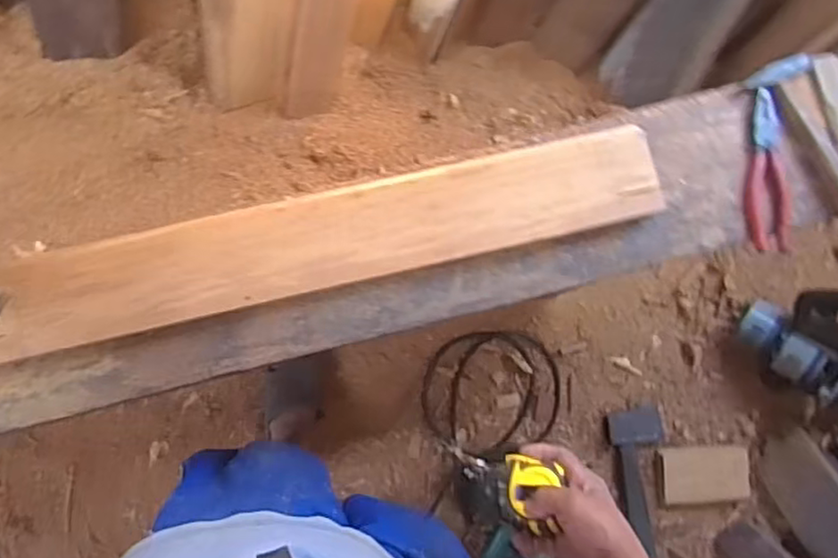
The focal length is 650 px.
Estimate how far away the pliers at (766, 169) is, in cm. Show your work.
Edges: (766, 87), (766, 252)
Real size across the view ~ 19.9 cm
Size in the image = 252 - 87 = 165 px
Distance from the camera = focal length * real size / size in the image = 650 * 19.9 / 165 = 78.4 cm
